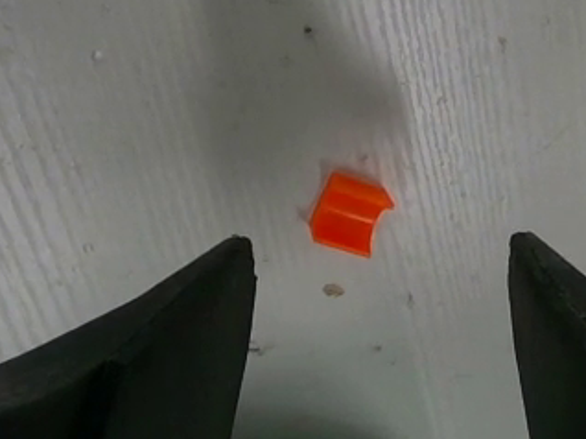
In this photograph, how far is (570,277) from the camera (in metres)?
0.11

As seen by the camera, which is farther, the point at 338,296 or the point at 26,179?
the point at 338,296

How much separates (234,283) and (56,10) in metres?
0.07

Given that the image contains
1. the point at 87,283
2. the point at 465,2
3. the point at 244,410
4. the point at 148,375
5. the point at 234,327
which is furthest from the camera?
the point at 244,410

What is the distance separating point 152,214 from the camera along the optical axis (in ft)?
0.60

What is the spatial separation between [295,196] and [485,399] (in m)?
0.09

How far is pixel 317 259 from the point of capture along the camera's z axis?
19.4cm

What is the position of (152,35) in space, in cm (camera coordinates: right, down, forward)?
(-3.0, -4.0, 16.2)

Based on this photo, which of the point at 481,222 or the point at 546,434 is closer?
the point at 546,434

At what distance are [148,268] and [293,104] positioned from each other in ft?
0.18

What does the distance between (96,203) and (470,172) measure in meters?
0.09

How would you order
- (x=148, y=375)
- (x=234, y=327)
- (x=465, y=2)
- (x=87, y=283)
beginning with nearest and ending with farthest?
(x=148, y=375)
(x=234, y=327)
(x=465, y=2)
(x=87, y=283)

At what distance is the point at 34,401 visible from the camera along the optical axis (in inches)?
2.90

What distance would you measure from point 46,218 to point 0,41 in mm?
42

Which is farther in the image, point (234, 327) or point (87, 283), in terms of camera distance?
point (87, 283)

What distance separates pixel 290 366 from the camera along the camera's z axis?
20.8 cm

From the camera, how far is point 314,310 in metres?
0.20

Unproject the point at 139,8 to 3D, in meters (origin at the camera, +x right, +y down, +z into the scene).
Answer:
(-0.033, -0.045, 0.159)

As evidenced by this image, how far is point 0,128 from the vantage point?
0.17m

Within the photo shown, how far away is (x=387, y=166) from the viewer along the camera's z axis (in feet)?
0.60

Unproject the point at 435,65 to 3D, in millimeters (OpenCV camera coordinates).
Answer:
(35, -37, 173)

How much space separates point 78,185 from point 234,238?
1.95 inches

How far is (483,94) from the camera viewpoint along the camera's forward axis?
0.18 m
